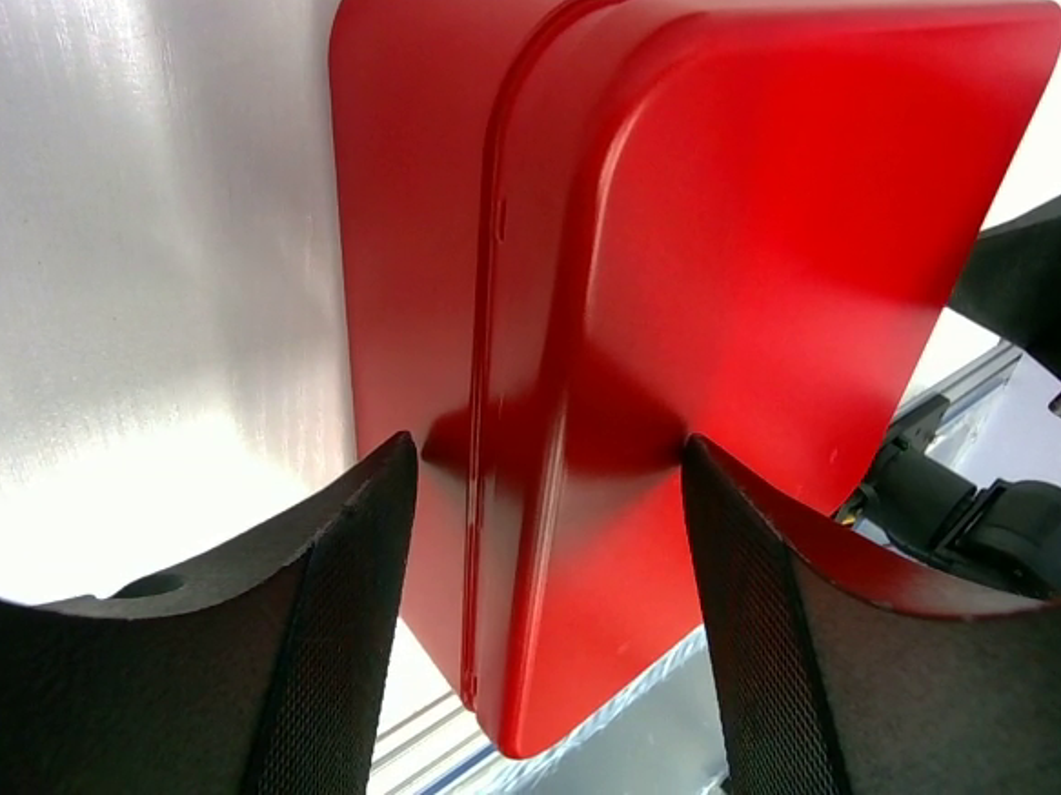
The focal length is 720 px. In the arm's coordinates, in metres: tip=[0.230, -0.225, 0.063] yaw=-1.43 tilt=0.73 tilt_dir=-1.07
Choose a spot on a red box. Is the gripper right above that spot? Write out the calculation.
Red box: pixel (665, 195)
Spot straight below the gripper: (547, 449)
Offset right in the picture ≈ 0.003 m
Offset up in the picture ≈ 0.062 m
Picture right, in the arm's axes = (cos(yaw), sin(yaw)) = (cos(-1.43), sin(-1.43)) = (0.140, -0.990)
Picture up, in the arm's axes = (-sin(yaw), cos(yaw)) = (0.990, 0.140)
Move = offset right * picture right + offset up * picture up = 0.003 * (0.140, -0.990) + 0.062 * (0.990, 0.140) = (0.062, 0.006) m
Goal = tip + move = (0.230, -0.225) + (0.062, 0.006) = (0.292, -0.219) m
Length of the move = sqrt(0.062^2 + 0.006^2) = 0.062 m
Lined up (within 0.02 m)? 0.062 >= 0.02, so no
